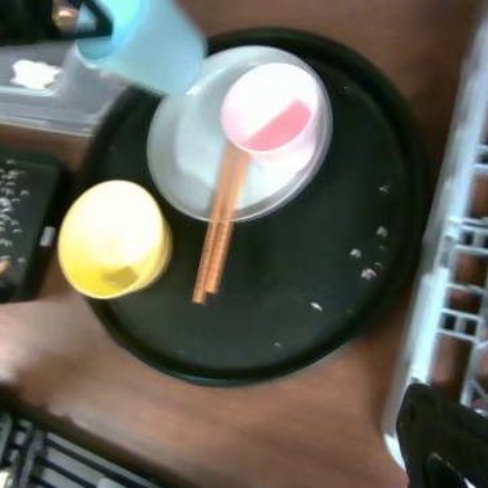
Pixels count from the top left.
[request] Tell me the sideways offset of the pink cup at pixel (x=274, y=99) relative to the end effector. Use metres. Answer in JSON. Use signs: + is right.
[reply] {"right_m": 0.082}
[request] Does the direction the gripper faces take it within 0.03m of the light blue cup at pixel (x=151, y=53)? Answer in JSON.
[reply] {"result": false}
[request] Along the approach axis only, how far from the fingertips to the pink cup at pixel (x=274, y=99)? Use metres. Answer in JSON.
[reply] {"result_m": 0.333}
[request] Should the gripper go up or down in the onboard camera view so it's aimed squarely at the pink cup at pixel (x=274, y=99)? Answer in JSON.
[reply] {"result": "up"}
